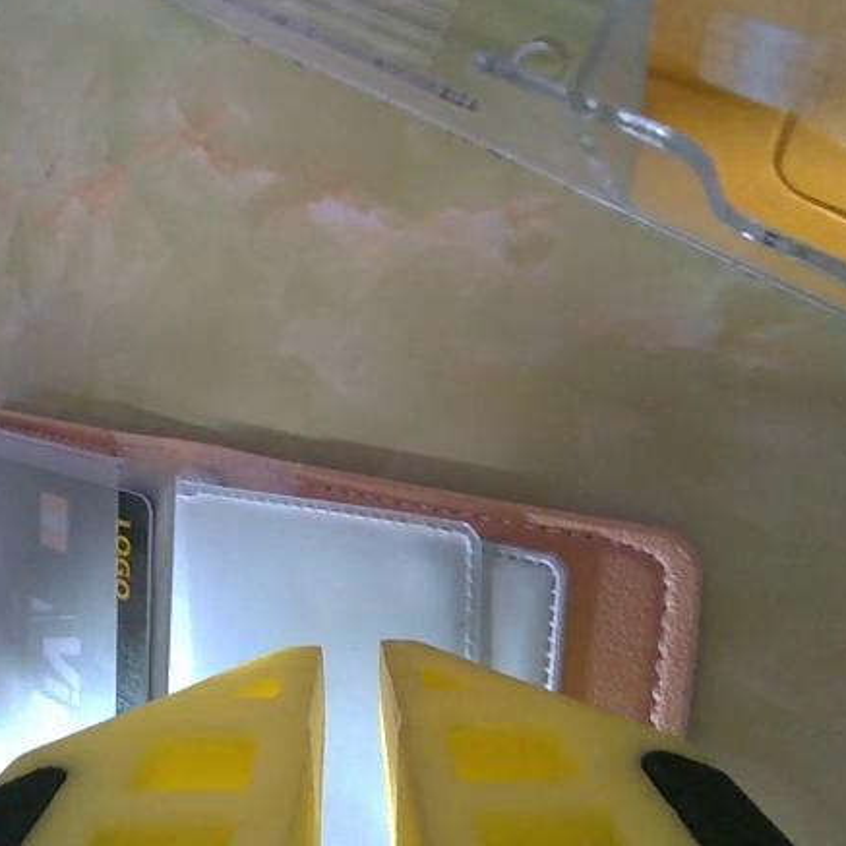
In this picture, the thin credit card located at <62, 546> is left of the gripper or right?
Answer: It's left for the thin credit card located at <62, 546>.
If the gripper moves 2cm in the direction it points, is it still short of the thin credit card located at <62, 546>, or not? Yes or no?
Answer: yes
